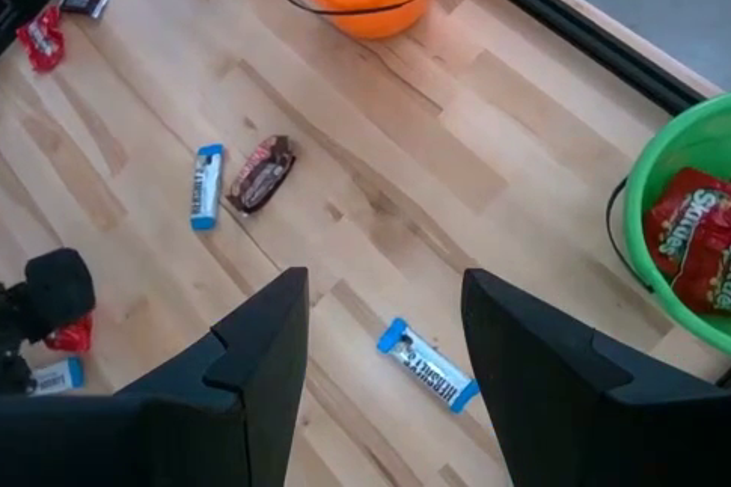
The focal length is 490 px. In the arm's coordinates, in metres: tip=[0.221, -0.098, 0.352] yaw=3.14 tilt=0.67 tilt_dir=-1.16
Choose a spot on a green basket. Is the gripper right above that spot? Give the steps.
Green basket: at (716, 231)
Going straight down, the gripper lands at: (484, 326)
Error right in the image ≈ 0.177 m
Error up in the image ≈ 0.067 m
Image right, in the arm's axes = (cos(yaw), sin(yaw)) = (cos(3.14), sin(3.14)) = (-1.000, 0.002)
Image up, in the arm's axes = (-sin(yaw), cos(yaw)) = (-0.002, -1.000)
Move = error right · image right + error up · image up = 0.177 · (-1.000, 0.002) + 0.067 · (-0.002, -1.000) = (-0.177, -0.067) m
Target = tip + move = (0.221, -0.098) + (-0.177, -0.067) = (0.044, -0.165) m
Distance to move = √((-0.177)² + (-0.067)²) = 0.189 m
Lined up (within 0.02 m)? 0.189 ≥ 0.02, so no
